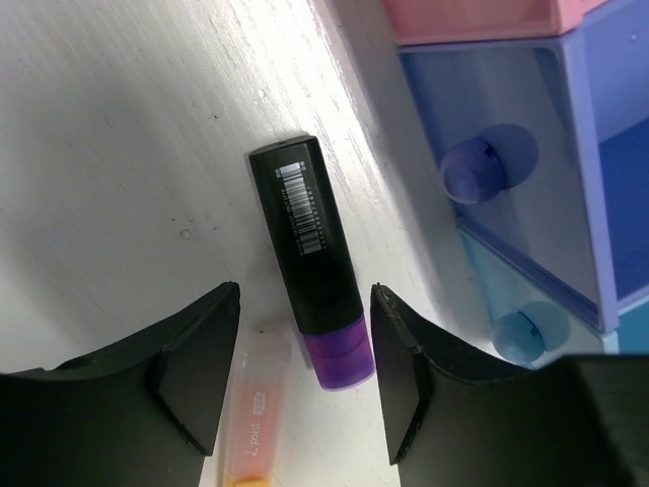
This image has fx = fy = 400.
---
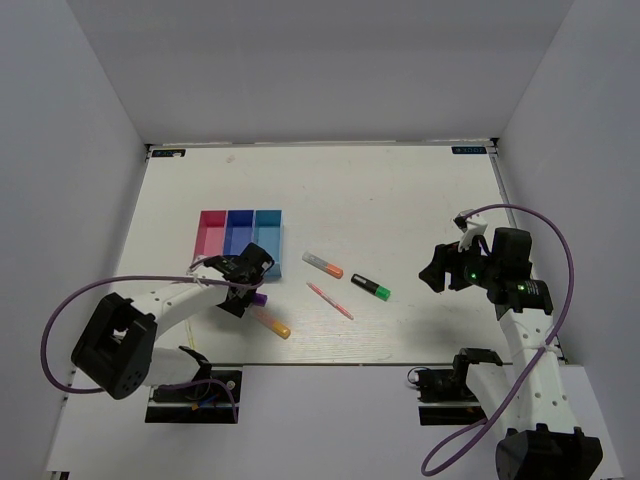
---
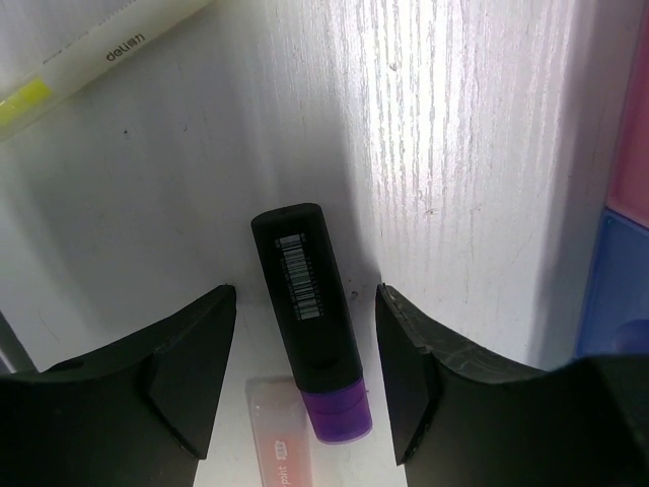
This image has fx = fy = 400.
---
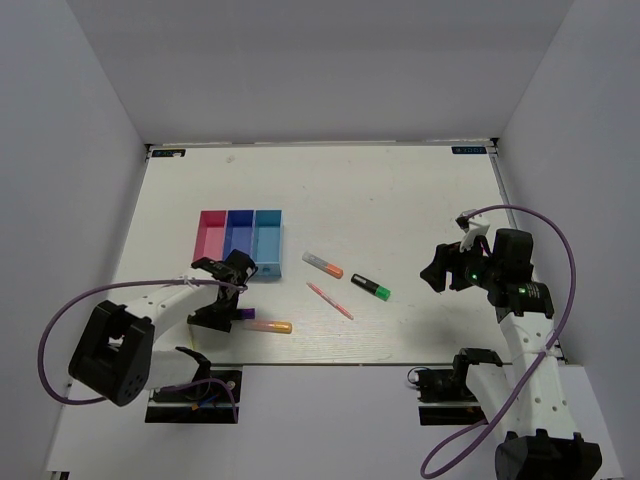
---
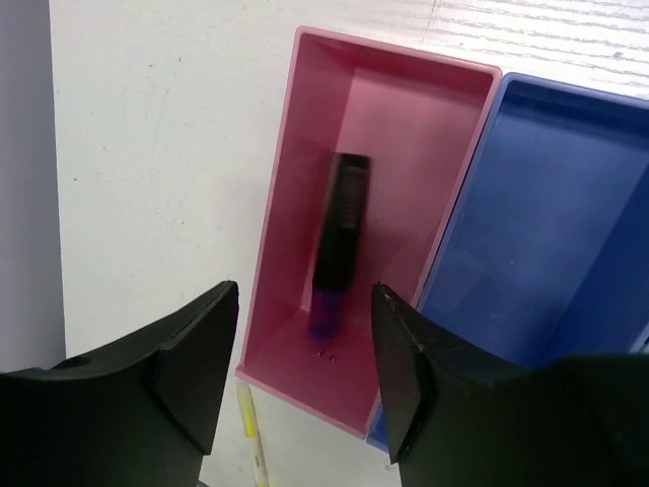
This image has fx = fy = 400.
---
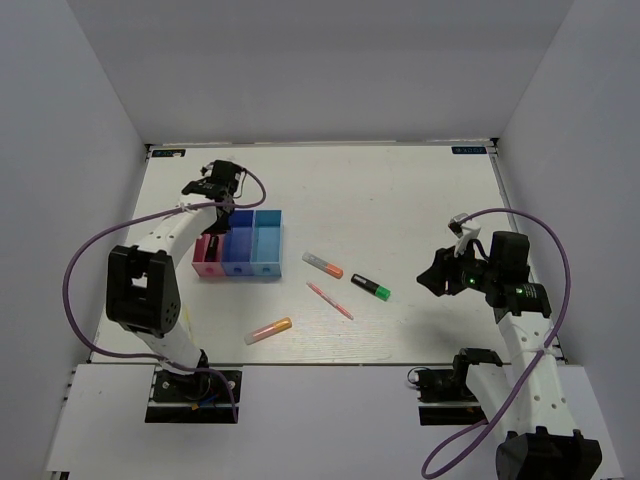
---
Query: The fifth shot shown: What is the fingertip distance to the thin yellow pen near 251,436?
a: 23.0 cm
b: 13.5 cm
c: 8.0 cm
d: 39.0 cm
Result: a
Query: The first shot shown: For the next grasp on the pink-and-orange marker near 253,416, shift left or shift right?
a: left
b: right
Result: a
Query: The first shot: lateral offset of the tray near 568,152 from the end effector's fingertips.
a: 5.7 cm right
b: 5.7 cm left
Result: a
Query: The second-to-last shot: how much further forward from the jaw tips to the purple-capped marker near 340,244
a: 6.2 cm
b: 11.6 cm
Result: a
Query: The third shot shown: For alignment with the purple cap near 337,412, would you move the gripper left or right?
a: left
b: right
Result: b
